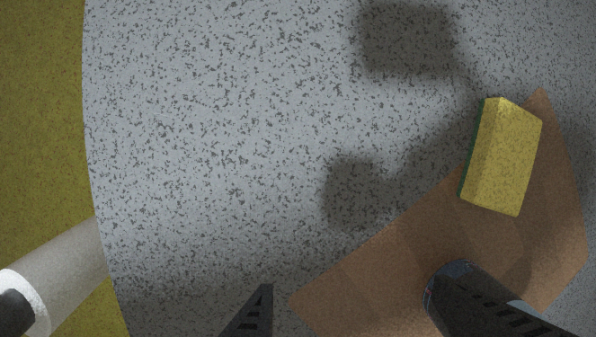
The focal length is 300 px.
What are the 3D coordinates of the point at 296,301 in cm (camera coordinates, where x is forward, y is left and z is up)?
(23.6, 0.1, -11.1)

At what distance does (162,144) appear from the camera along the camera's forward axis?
210mm

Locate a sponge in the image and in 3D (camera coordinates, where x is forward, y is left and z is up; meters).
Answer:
[500,156], at (0.199, -0.157, 0.011)

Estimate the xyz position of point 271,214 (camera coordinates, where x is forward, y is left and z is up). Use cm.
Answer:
(22.4, 2.0, -3.4)

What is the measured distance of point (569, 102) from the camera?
23.0 centimetres

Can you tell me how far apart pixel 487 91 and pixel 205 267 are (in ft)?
0.92

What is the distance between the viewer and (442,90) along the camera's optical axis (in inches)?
8.63

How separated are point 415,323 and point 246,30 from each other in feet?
0.97

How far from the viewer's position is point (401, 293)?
0.796 ft

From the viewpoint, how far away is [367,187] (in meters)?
0.23

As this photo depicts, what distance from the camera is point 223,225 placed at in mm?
222

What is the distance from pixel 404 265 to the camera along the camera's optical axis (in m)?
0.24

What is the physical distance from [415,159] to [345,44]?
0.337 feet

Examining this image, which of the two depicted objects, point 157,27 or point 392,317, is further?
point 392,317

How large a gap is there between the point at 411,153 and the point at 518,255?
17.6cm

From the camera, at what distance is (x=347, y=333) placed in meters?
0.24

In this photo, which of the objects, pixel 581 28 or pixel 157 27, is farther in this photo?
pixel 581 28
